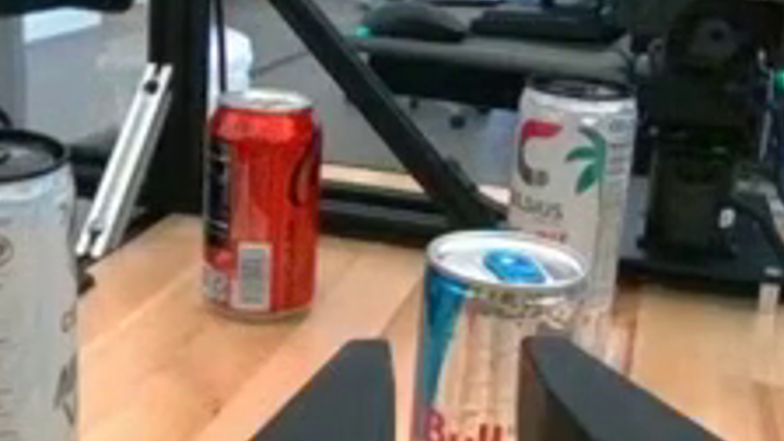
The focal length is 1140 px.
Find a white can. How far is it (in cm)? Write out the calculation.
Position in the image: (565, 183)
Opposite edges: (508, 210), (623, 222)
Apparent size = √((623 − 508)² + (222 − 210)²) = 116 px
Actual size ≈ 5.6 cm
Distance from the camera = focal length × actual size / apparent size = 1140 × 5.6 / 116 = 55.0 cm
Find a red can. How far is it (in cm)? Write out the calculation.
Position in the image: (264, 166)
Opposite edges: (256, 317), (267, 90)
Apparent size = √((267 − 256)² + (317 − 90)²) = 227 px
Actual size ≈ 12.4 cm
Distance from the camera = focal length × actual size / apparent size = 1140 × 12.4 / 227 = 62.3 cm
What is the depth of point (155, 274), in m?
0.685
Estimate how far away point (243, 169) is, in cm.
60.2
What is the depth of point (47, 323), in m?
0.366
